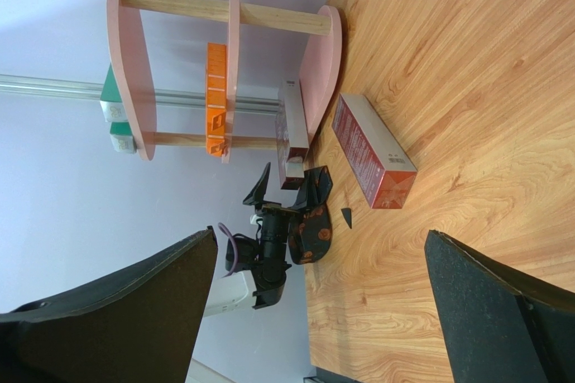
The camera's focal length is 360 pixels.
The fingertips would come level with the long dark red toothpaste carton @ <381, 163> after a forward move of 199 millimeters.
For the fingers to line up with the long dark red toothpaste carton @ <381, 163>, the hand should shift 66 millimeters right.
